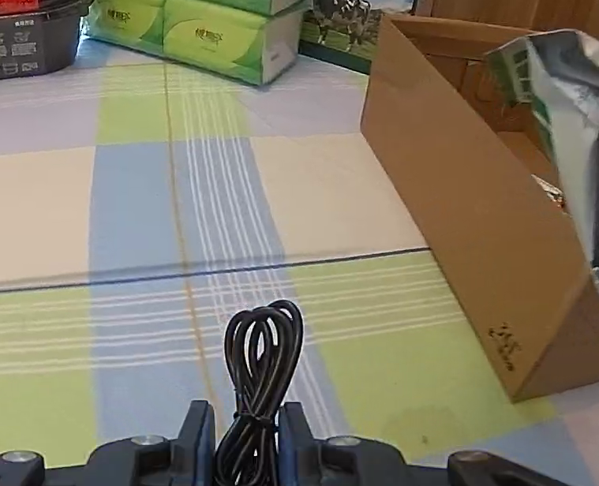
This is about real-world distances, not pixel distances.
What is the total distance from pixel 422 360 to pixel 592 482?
0.146 m

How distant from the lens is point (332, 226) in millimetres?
484

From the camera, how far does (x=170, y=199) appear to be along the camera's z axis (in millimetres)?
480

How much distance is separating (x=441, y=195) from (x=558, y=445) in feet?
0.677

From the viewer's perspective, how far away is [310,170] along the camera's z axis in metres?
0.537

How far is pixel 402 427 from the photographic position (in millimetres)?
346

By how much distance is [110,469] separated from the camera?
86 mm

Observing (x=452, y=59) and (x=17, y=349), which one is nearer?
(x=17, y=349)

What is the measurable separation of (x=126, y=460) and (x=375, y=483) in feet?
0.134

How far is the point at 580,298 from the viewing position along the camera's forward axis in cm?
30.2

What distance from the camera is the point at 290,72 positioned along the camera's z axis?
0.686m

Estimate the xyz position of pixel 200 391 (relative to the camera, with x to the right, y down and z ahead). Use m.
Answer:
(-0.060, 0.090, 0.346)

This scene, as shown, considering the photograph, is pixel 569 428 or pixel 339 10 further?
pixel 339 10

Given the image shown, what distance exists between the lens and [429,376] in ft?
1.245

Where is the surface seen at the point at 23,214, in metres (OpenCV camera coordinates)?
(-0.223, -0.025, 0.441)

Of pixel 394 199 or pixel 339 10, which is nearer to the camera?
pixel 394 199

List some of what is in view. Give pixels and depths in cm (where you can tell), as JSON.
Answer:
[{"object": "coiled black cable", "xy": [252, 401]}, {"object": "checked tabletop", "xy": [8, 322], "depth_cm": 36.0}, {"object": "open cardboard box", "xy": [458, 181], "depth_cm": 41.9}]
